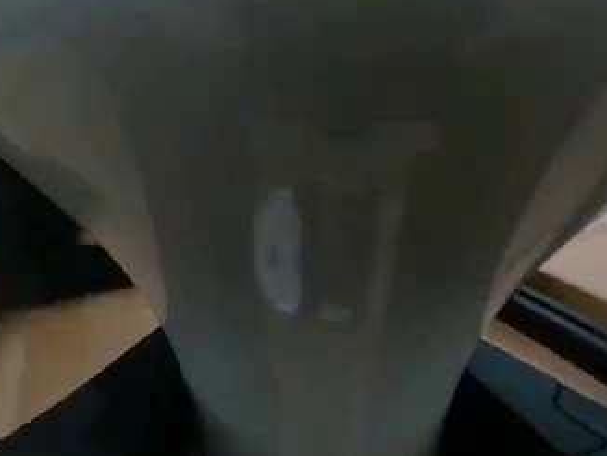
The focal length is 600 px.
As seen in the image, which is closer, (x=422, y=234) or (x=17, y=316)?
(x=422, y=234)

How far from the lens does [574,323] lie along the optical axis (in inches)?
14.32

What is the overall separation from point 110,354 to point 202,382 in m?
0.345

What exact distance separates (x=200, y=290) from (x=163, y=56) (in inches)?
1.02

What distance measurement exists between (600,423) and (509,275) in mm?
20

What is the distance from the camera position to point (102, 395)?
0.069m

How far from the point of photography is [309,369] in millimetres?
64

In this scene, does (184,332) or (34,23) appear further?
(184,332)

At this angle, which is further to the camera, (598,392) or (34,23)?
(598,392)

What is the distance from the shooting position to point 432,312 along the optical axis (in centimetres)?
6.2

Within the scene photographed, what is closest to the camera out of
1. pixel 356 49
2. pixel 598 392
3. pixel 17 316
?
pixel 356 49

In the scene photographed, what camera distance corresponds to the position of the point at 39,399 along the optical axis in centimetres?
34.2

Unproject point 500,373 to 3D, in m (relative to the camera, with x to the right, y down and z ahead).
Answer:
(0.025, 0.019, 0.081)

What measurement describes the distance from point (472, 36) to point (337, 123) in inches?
0.46

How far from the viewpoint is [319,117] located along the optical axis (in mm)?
49

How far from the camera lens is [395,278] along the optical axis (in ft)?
0.191

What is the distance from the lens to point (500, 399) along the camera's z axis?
0.074 metres

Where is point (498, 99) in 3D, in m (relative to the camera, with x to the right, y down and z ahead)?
(0.015, -0.010, 0.049)

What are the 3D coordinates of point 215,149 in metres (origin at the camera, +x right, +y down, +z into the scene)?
(-0.008, -0.007, 0.053)

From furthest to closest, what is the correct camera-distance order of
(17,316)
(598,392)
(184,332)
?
(17,316) → (598,392) → (184,332)

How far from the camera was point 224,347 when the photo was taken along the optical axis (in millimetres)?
66
